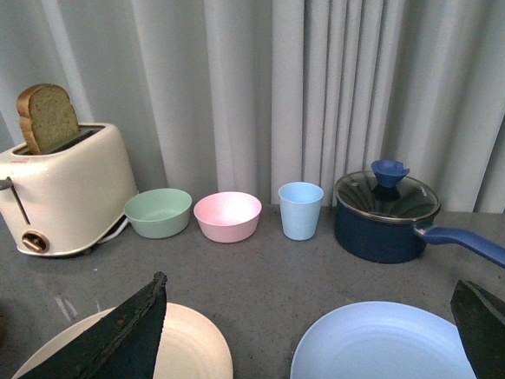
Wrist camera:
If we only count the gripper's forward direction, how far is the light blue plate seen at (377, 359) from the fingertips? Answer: 17.6 centimeters
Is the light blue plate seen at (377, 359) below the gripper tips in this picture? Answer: yes
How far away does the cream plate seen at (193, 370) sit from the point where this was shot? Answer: 36.3 centimeters
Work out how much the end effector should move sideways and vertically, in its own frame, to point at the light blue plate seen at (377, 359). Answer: right 10.3 centimeters; down 26.7 centimeters
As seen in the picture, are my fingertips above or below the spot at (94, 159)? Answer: below
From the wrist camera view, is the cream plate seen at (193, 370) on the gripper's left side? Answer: yes
